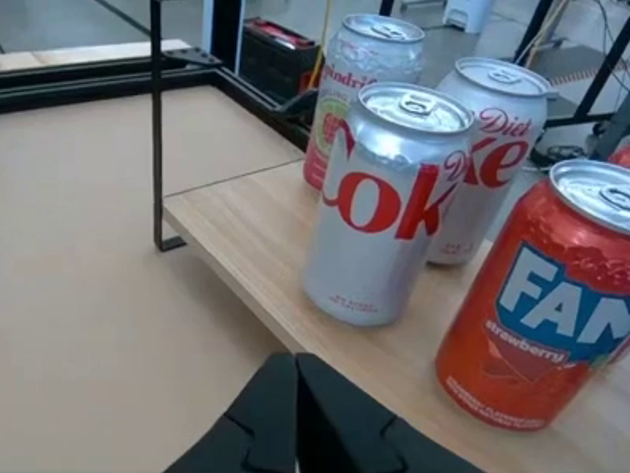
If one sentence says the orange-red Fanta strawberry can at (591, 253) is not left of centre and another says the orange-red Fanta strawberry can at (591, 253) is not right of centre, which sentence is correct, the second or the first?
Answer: the first
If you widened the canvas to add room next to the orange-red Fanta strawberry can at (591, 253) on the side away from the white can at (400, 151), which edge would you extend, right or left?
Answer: right
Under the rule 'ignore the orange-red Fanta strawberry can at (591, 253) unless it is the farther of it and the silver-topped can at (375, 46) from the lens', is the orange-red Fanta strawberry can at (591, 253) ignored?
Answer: yes
